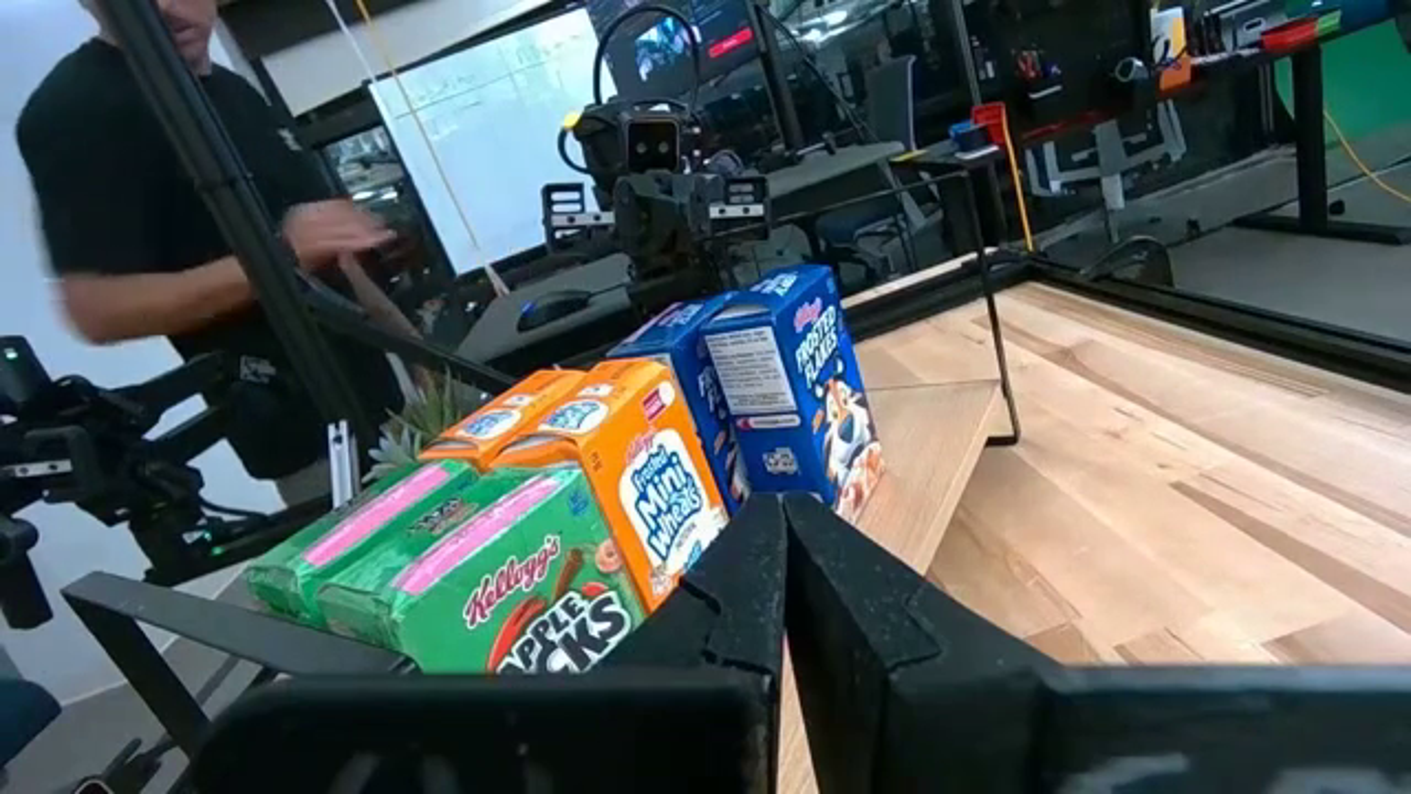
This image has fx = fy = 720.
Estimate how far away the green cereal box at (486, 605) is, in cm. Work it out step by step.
Physical span: about 7.6 cm
Opposite edges: (410, 656), (605, 527)
Apparent span = sqrt((605 - 410)^2 + (656 - 527)^2) = 234 px
Distance from the camera = focal length * physical span / apparent span = 720 * 7.6 / 234 = 23.4 cm
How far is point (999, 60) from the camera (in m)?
2.19
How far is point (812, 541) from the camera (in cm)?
8.5
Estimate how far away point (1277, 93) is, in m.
3.46
